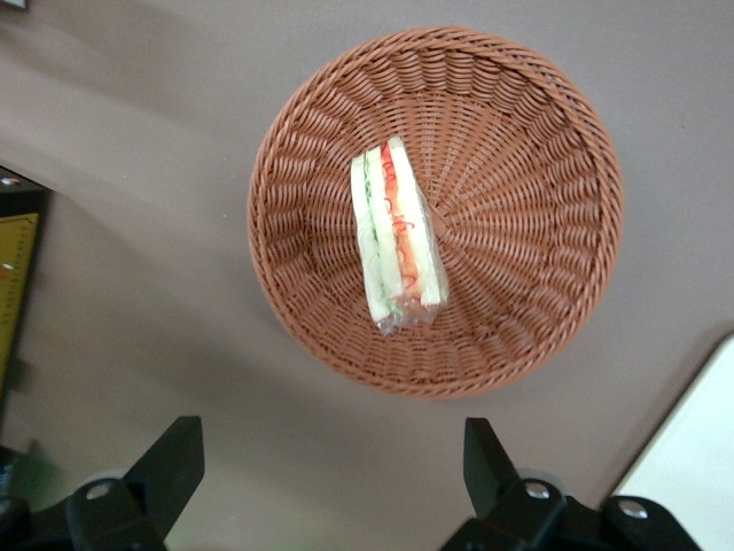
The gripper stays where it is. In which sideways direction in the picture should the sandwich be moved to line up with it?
left
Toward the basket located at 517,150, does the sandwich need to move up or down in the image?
up
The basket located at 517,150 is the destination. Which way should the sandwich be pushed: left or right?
right
